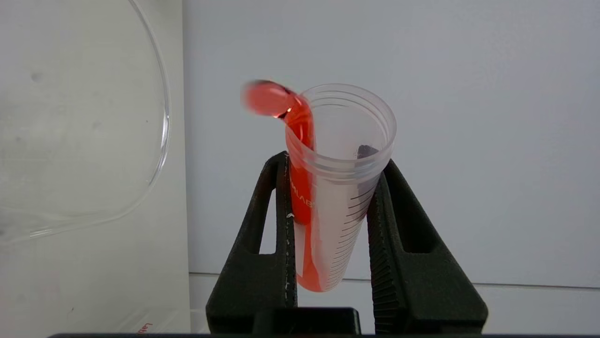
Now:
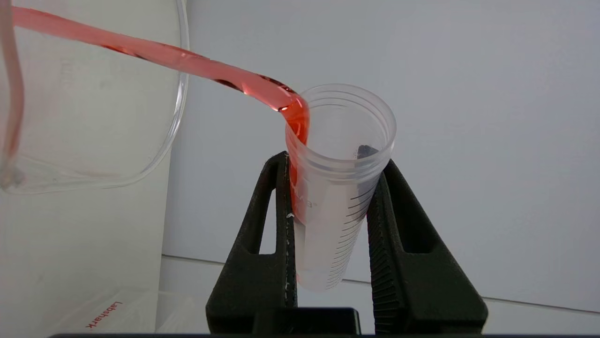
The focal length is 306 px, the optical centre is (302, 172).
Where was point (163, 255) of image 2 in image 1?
[190, 273]
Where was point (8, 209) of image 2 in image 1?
[34, 246]
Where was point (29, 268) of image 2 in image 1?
[60, 298]
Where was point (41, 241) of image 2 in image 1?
[68, 272]
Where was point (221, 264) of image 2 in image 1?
hidden
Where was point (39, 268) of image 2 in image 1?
[69, 298]
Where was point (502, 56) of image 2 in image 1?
[506, 33]
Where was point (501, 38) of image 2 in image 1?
[502, 15]
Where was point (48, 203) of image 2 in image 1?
[71, 237]
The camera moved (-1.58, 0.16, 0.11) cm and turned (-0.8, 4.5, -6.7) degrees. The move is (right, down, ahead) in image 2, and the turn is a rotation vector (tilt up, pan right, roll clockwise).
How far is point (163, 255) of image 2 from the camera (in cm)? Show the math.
Match in image 1: (190, 273)
Lens distortion: small
Corrected for the turn = (190, 273) rotated by (0.8, -4.5, 6.7) degrees = (151, 256)
Disparity in x = 151 - 163 = -12 px
Pixels from centre = 151 - 302 = -151 px
Depth = (focal length * move right - pixels from centre * move ahead) / disparity = (306 * (-1.58) - (-151) * 0.11) / (-12) = (-483.48 - (-16.61)) / (-12) = -466.87 / (-12) = 38.9 cm
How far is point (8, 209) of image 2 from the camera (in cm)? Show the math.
Match in image 1: (34, 246)
Lens distortion: small
Corrected for the turn = (34, 246) rotated by (0.8, -4.5, 6.7) degrees = (-18, 212)
Disparity in x = -18 - 8 = -26 px
Pixels from centre = -18 - 302 = -320 px
Depth = (focal length * move right - pixels from centre * move ahead) / disparity = (306 * (-1.58) - (-320) * 0.11) / (-26) = (-483.48 - (-35.2)) / (-26) = -448.28 / (-26) = 17.2 cm
